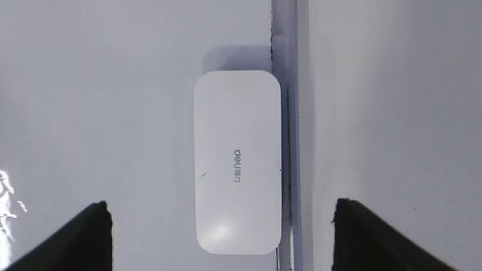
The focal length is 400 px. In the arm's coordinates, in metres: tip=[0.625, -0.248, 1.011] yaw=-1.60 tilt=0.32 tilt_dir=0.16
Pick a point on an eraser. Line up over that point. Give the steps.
Eraser: at (237, 162)
Spot straight below the gripper: (230, 155)
Offset right in the image ≈ 0.005 m
Offset up in the image ≈ -0.004 m
Image right, in the arm's axes = (cos(yaw), sin(yaw)) = (cos(-1.60), sin(-1.60)) = (-0.029, -1.000)
Image up, in the arm's axes = (-sin(yaw), cos(yaw)) = (1.000, -0.029)
Move = offset right × image right + offset up × image up = 0.005 × (-0.029, -1.000) + (-0.004) × (1.000, -0.029) = (-0.004, -0.005) m
Goal = tip + move = (0.625, -0.248) + (-0.004, -0.005) = (0.621, -0.253) m
Length of the move = √((-0.004)² + (-0.005)²) = 0.006 m
Lined up before the move (within 0.02 m)? 0.006 < 0.02, so yes
